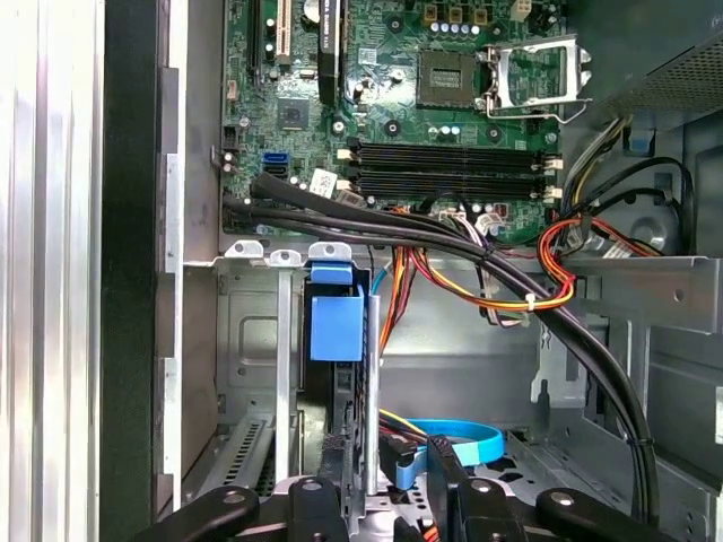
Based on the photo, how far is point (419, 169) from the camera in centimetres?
32.1

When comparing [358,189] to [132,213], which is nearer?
[132,213]

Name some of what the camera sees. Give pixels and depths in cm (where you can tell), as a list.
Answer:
- disk (338, 328): 18.1 cm
- blue ribbon cable (462, 435)

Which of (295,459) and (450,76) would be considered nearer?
(295,459)

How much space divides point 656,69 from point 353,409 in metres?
0.246

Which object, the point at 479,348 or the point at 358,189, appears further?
the point at 479,348

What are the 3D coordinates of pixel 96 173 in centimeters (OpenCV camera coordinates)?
(-19.5, -7.5, 32.5)

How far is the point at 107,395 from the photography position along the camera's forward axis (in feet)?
0.522

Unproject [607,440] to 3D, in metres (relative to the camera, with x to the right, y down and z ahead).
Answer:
(0.150, 0.101, 0.270)

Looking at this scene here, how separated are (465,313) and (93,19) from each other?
35.2 cm

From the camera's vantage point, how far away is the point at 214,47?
290 millimetres

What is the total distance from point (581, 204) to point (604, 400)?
14.9cm

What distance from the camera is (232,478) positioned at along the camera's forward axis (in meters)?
0.233

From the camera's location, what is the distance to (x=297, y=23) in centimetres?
31.5

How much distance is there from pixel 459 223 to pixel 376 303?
126 mm

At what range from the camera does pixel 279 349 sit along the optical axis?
0.184 meters

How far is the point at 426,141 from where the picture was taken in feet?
1.062

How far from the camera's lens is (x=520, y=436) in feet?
1.130
